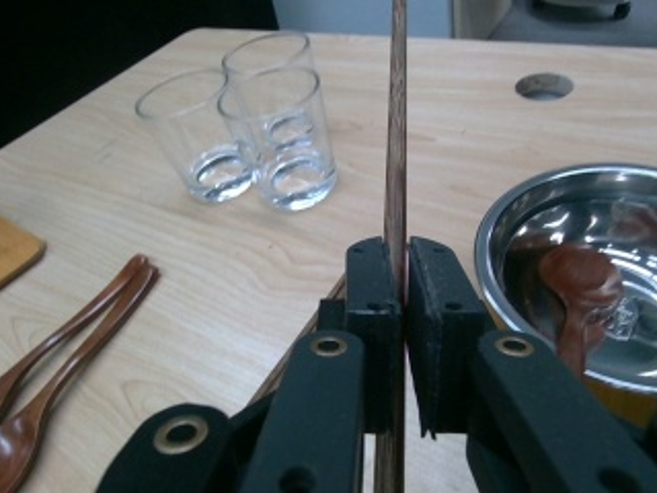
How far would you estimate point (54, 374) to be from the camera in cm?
27.7

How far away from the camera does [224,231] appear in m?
0.351

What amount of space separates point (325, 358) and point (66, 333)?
11.64 inches

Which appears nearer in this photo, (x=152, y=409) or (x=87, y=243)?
(x=152, y=409)

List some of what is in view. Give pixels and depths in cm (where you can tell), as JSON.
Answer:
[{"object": "single dark wooden chopstick", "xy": [397, 124]}, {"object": "brown spoon", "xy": [582, 282], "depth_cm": 22.1}]

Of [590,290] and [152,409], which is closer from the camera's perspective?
[590,290]

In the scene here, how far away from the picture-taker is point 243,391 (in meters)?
0.252

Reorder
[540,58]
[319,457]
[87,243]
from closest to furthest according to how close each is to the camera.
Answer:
[319,457], [87,243], [540,58]

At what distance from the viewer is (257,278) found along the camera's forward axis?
0.308m

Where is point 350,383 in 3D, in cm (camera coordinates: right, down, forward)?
(0.3, 1.9, 6.2)

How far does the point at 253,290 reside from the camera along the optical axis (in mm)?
301

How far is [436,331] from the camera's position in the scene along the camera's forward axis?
75 mm

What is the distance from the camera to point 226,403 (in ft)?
0.818

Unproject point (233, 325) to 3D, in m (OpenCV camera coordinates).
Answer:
(-0.059, 0.050, 0.285)

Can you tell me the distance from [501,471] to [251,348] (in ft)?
0.717

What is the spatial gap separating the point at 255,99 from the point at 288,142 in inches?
2.61

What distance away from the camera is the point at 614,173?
0.232 meters

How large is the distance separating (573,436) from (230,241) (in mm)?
309
